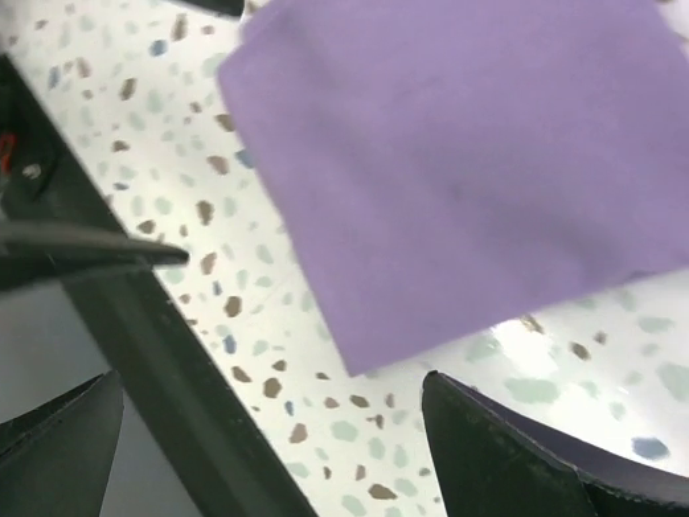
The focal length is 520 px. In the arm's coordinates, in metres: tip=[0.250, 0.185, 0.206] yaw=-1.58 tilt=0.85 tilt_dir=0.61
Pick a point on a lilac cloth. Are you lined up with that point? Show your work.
Lilac cloth: pixel (470, 159)
Going straight down, the gripper lands at: (456, 290)
Offset right in the image ≈ 0.002 m
Offset up in the image ≈ 0.075 m
Image right, in the arm's axes = (cos(yaw), sin(yaw)) = (cos(-1.58), sin(-1.58)) = (-0.009, -1.000)
Image up, in the arm's axes = (-sin(yaw), cos(yaw)) = (1.000, -0.009)
Move = offset right × image right + offset up × image up = 0.002 × (-0.009, -1.000) + 0.075 × (1.000, -0.009) = (0.075, -0.003) m
Target = tip + move = (0.250, 0.185) + (0.075, -0.003) = (0.325, 0.182) m
Length of the move = √(0.075² + (-0.003)²) = 0.075 m
Lined up (within 0.02 m)? 0.075 ≥ 0.02, so no
